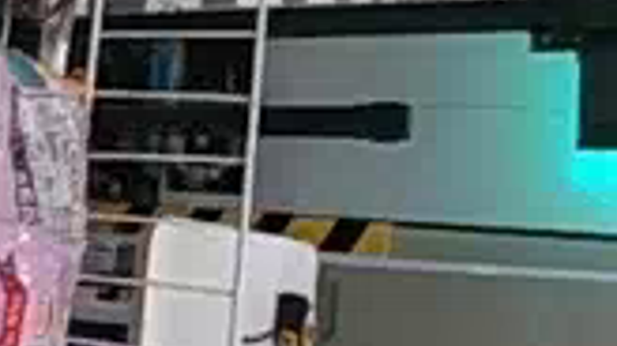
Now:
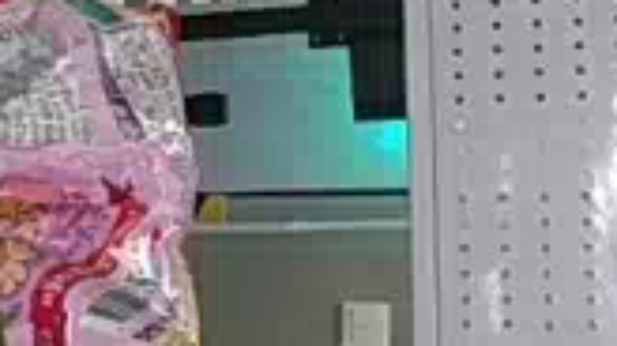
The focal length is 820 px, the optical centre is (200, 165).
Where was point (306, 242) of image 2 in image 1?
[486, 288]
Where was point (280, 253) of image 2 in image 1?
[453, 299]
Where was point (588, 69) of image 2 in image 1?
out of view
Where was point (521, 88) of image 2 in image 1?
out of view
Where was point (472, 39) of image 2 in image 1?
out of view
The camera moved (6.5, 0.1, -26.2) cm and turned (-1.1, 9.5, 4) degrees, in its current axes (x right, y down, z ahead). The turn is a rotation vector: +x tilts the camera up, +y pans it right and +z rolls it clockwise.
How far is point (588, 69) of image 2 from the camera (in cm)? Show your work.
Same point in image 1: out of view, so can't triangulate
Estimated depth ≈ 53.1 cm
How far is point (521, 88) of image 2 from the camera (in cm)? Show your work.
Same point in image 1: out of view, so can't triangulate
Estimated depth ≈ 53.8 cm
